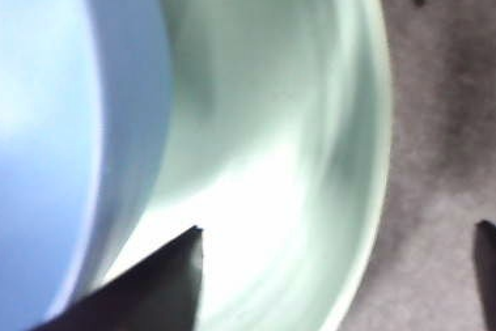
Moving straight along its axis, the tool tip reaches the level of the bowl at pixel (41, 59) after 4.2 cm.
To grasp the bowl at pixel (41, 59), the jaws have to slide left.
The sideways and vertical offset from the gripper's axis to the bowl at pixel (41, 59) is 7.7 cm to the left and 2.7 cm up.
